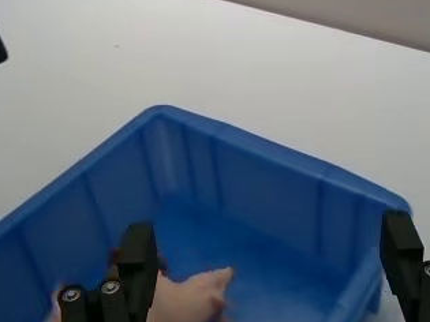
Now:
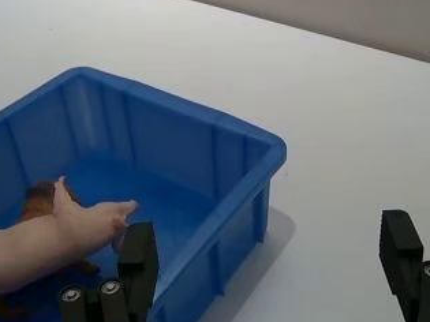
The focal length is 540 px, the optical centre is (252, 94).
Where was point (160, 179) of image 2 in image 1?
[251, 230]
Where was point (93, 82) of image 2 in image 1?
[175, 122]
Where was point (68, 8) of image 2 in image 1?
[134, 24]
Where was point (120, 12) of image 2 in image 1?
[189, 28]
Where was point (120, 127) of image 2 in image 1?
[206, 172]
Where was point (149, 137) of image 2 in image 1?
[240, 185]
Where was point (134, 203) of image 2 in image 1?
[230, 271]
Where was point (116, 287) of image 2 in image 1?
on the gripper
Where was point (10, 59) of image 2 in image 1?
[77, 83]
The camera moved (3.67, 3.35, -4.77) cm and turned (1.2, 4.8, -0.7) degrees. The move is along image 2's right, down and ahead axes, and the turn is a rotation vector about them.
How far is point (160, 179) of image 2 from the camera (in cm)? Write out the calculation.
In image 1: (251, 230)
Lens distortion: small
Corrected for the turn = (251, 230) rotated by (-1.2, -4.8, 0.7) degrees = (204, 242)
Shift in y = 242 - 179 = 63 px
Pixels from centre = 242 - 94 = 148 px
Depth = (focal length * move down - pixels from centre * move ahead) / shift = (540 * 3.35 - 148 * (-4.77)) / 63 = (1809 - (-705.96)) / 63 = 2514.96 / 63 = 39.9 cm
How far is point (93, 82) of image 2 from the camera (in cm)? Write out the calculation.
In image 1: (175, 122)
Lens distortion: small
Corrected for the turn = (175, 122) rotated by (-1.2, -4.8, 0.7) degrees = (128, 133)
Shift in y = 133 - 82 = 51 px
Pixels from centre = 133 - 94 = 39 px
Depth = (focal length * move down - pixels from centre * move ahead) / shift = (540 * 3.35 - 39 * (-4.77)) / 51 = (1809 - (-186.03)) / 51 = 1995.03 / 51 = 39.1 cm
